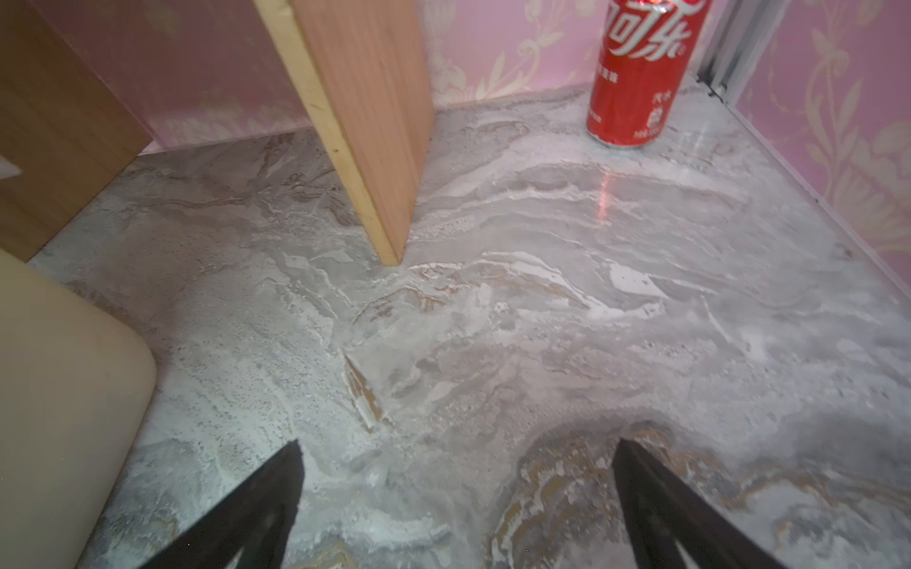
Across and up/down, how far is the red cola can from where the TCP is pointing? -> 137 millimeters right, then 109 millimeters up
